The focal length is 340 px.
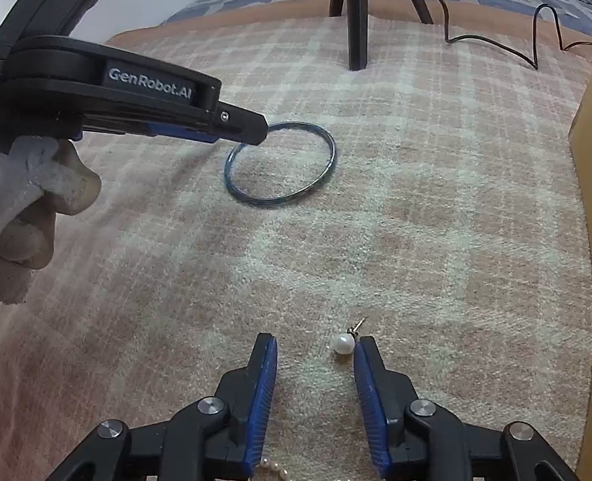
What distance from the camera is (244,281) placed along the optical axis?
0.523 feet

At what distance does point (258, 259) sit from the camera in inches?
6.51

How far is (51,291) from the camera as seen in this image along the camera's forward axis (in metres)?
0.19

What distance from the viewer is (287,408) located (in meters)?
0.12

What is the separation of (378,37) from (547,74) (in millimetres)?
166

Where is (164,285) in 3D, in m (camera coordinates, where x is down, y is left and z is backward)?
(0.024, 0.071, -0.169)

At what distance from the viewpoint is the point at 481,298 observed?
0.13 m

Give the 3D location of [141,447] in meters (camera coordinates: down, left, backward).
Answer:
(0.047, 0.036, -0.060)

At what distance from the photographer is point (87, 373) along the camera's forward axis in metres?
0.15

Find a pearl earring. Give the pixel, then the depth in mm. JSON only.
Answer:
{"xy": [342, 342], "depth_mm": 130}

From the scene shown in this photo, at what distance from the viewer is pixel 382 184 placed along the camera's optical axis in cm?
17.5

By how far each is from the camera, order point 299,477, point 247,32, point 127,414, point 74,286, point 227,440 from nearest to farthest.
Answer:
point 227,440 → point 299,477 → point 127,414 → point 74,286 → point 247,32

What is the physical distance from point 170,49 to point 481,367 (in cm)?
46.7

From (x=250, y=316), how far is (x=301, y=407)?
1.88 inches

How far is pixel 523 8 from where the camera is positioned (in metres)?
0.34

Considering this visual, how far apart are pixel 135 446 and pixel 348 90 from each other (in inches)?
9.66

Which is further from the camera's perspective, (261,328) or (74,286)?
(74,286)

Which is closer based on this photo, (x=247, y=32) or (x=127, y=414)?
(x=127, y=414)
